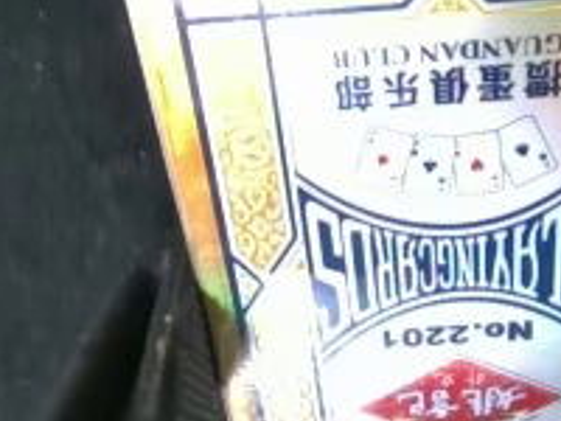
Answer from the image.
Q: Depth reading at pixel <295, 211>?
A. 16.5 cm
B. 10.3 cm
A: B.
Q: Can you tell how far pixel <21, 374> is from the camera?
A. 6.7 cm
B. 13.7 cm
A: B.
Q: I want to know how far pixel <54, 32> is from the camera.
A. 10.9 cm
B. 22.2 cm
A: A.
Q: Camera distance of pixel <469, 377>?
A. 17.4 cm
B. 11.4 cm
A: B.
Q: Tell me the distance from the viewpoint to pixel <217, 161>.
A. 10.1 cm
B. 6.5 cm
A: A.
